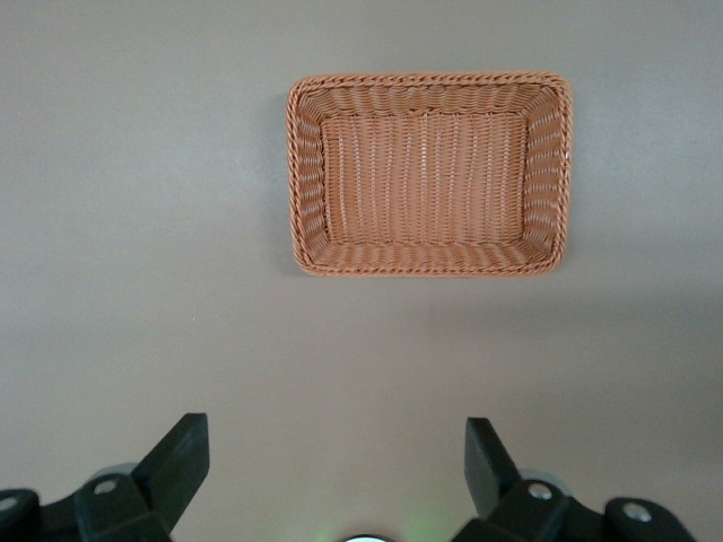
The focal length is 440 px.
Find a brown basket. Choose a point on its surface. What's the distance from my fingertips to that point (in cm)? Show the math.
Where the fingertips would meet: at (337, 441), depth: about 16.4 cm
Brown basket: at (425, 174), depth: about 59.2 cm
Forward = object depth - fingertip depth = 59.2 - 16.4 = 42.8 cm
Right of the fingertips: about 9.2 cm
Down from the fingertips: about -19.9 cm
Distance = sqrt(forward^2 + right^2 + down^2) = sqrt(42.8^2 + 9.2^2 + (-19.9)^2) = 48.1 cm
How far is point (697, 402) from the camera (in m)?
0.640
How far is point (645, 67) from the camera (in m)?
0.564
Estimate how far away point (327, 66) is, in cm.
57.6
